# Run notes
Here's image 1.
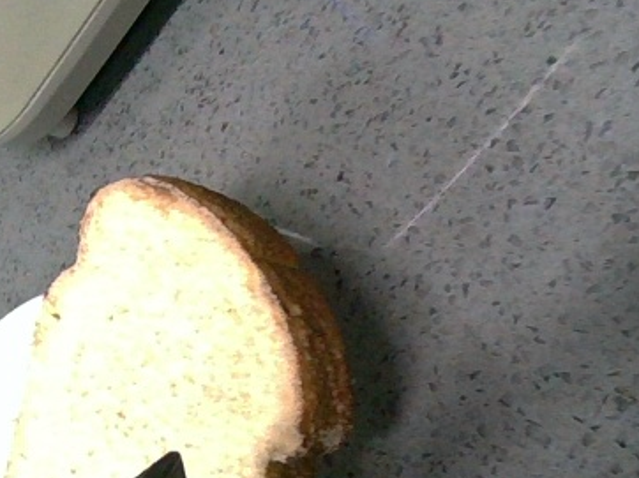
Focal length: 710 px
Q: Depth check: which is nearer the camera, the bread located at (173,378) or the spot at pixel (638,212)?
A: the spot at pixel (638,212)
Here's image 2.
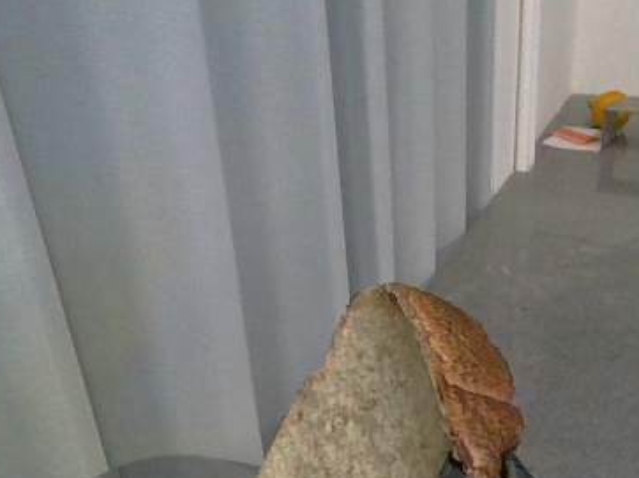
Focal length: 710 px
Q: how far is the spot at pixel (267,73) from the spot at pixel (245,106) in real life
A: around 2.8 centimetres
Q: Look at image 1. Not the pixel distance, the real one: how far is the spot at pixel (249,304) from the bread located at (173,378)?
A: around 3.0 centimetres
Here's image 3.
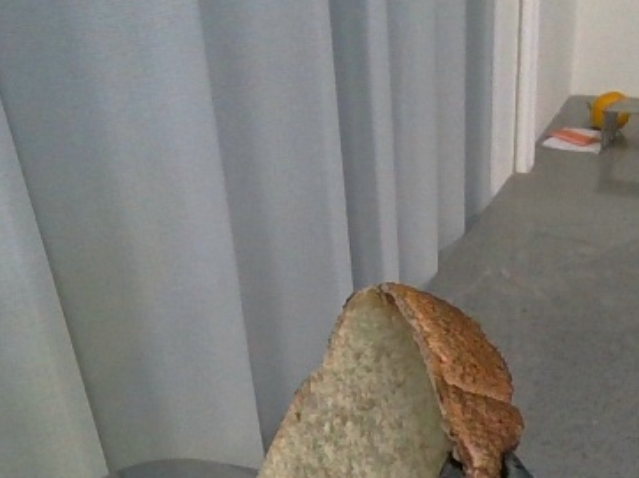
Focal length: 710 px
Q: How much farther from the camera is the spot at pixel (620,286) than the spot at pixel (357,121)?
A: around 10.3 centimetres
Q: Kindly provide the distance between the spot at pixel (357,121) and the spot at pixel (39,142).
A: around 28.4 centimetres
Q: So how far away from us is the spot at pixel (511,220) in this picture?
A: around 92.1 centimetres
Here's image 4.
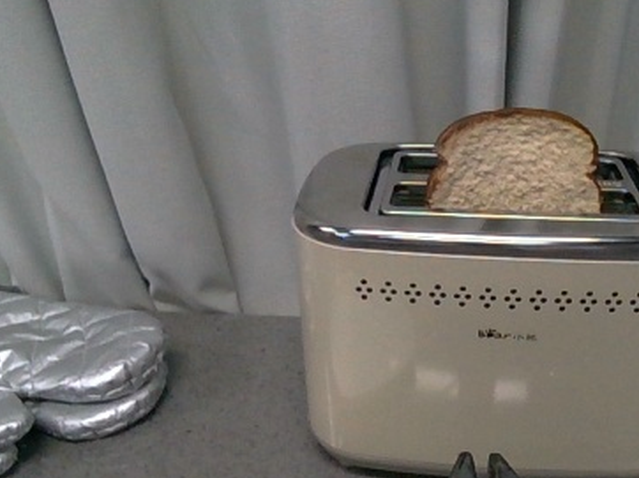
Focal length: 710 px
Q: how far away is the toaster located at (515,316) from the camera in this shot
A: around 37.3 centimetres
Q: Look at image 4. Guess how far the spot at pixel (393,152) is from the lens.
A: around 48.6 centimetres
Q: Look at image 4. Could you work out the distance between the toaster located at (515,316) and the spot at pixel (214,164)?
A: around 34.4 centimetres
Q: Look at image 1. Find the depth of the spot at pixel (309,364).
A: around 12.3 centimetres
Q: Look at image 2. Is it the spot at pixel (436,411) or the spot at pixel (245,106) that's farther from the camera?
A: the spot at pixel (245,106)
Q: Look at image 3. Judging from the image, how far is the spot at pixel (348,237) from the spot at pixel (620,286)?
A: around 32.9 centimetres
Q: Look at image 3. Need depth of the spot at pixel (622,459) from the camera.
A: around 48.4 centimetres
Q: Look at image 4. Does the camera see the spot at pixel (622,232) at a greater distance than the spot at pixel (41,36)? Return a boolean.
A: false
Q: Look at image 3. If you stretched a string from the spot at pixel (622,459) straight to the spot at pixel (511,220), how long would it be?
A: around 47.6 centimetres
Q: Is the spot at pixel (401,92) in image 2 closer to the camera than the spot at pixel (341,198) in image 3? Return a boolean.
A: false
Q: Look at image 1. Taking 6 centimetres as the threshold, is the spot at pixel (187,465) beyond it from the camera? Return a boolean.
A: true
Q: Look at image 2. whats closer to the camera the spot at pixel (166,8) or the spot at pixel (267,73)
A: the spot at pixel (166,8)
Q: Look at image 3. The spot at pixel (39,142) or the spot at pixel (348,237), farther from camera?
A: the spot at pixel (348,237)
